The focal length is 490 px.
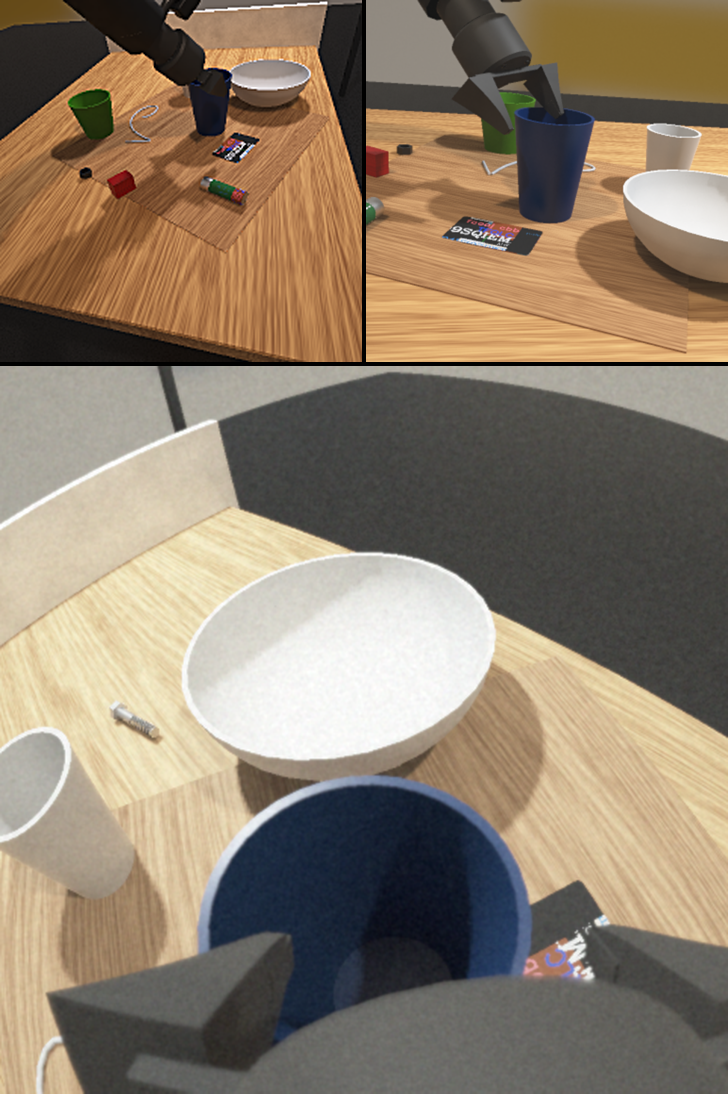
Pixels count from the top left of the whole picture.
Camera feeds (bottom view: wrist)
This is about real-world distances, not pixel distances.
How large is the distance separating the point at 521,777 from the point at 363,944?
12.2 cm

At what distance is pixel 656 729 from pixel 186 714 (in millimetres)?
308

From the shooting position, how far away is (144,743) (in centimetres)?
31.4

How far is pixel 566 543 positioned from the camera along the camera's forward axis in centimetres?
164.9

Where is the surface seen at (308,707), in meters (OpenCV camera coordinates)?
(-0.035, -0.014, 0.307)

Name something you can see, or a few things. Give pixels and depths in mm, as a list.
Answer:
- bolt [129, 719]: 318 mm
- bowl [340, 666]: 329 mm
- cup [370, 894]: 179 mm

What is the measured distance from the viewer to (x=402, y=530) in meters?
1.820

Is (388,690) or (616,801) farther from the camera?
(388,690)

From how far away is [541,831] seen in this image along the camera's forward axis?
9.24 inches

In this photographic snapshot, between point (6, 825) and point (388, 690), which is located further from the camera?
point (388, 690)

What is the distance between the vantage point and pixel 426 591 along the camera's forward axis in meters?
0.307

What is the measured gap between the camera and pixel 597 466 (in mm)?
2204

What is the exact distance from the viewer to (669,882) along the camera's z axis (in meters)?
0.204

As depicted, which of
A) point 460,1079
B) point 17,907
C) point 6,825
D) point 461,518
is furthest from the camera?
point 461,518

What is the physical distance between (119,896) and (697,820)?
0.318m

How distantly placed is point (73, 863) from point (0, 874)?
11.3 cm

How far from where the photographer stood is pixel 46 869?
0.655 ft

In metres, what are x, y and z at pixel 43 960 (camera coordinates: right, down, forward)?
(-0.180, 0.127, 0.215)
